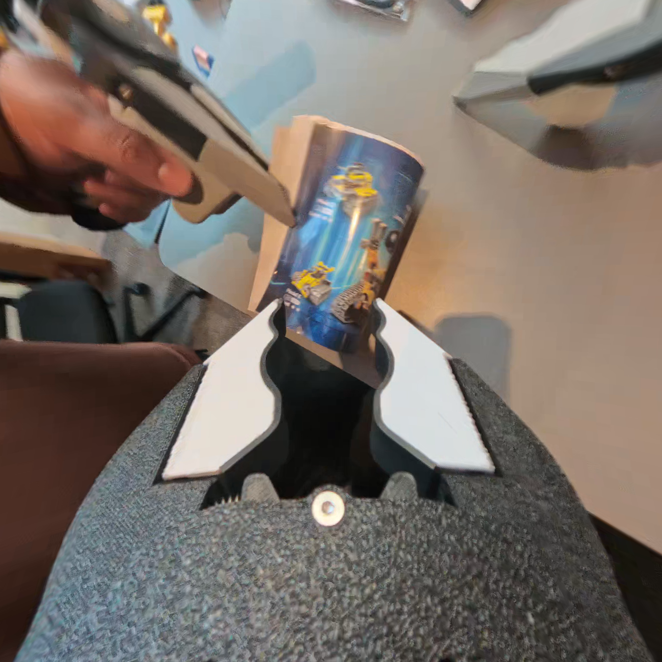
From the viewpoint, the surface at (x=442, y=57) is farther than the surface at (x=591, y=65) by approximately 8 centimeters.
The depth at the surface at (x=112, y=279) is 145 centimeters.
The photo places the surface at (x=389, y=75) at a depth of 20 centimeters.
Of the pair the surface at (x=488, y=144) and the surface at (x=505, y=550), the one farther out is the surface at (x=488, y=144).
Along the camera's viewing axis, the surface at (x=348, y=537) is 5 centimeters out.
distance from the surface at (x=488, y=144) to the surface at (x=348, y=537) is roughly 23 centimeters
